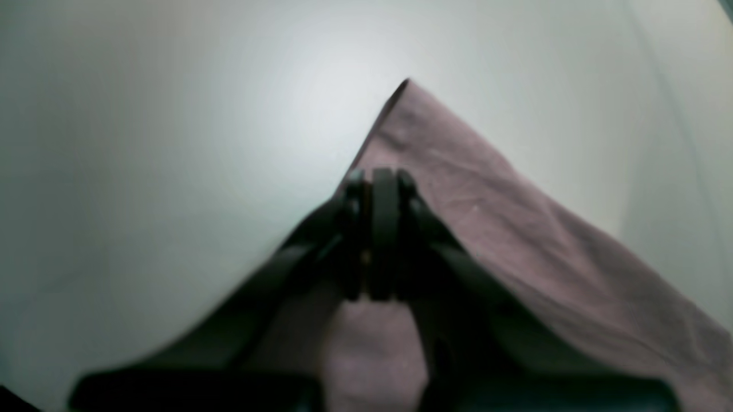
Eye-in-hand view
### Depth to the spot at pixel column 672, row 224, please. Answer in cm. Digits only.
26.0

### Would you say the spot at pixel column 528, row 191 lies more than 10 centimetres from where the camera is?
Yes.

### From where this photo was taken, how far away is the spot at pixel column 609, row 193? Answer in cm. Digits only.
23.6

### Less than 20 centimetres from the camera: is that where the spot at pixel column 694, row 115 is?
No.

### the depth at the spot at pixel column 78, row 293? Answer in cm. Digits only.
12.2

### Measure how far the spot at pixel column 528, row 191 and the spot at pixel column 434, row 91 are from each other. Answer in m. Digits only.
0.090

